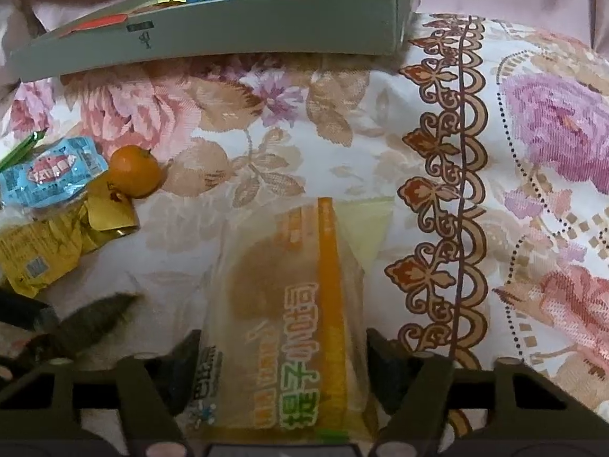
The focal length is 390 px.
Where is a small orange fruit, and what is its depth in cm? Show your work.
Location: (137, 173)
Edges: (115, 188), (152, 155)
Size in the image = sqrt((152 - 115)^2 + (188 - 155)^2) = 50 px
True size ≈ 3.2 cm
Distance from the camera = focal length * true size / size in the image = 390 * 3.2 / 50 = 25.0 cm
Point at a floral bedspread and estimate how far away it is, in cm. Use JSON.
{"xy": [543, 237], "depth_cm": 17.0}
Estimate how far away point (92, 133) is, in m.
0.320
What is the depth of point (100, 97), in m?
0.312
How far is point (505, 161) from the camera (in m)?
0.186
